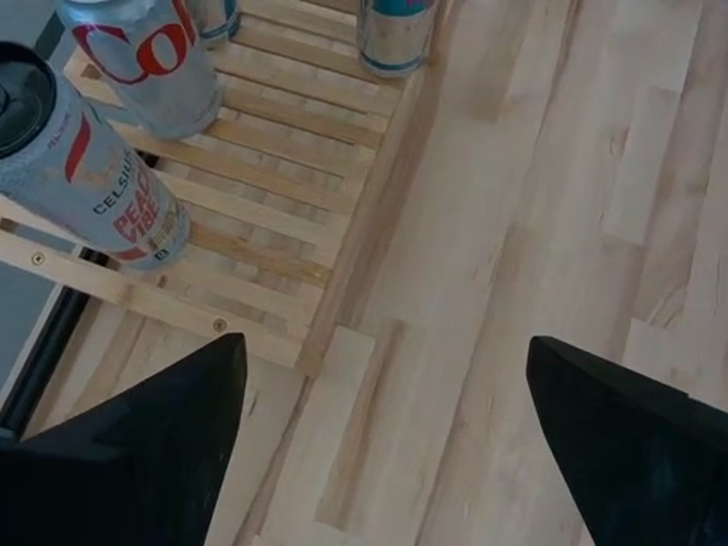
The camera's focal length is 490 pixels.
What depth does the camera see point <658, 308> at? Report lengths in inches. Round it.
19 in from the camera.
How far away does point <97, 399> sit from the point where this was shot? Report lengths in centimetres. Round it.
About 47 cm from the camera.
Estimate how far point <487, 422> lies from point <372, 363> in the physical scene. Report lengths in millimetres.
Just about 122 mm.
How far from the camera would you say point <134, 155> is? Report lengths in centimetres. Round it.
About 25 cm.
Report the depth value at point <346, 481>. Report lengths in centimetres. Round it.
The camera is 45 cm from point <346, 481>.
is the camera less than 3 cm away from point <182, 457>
No
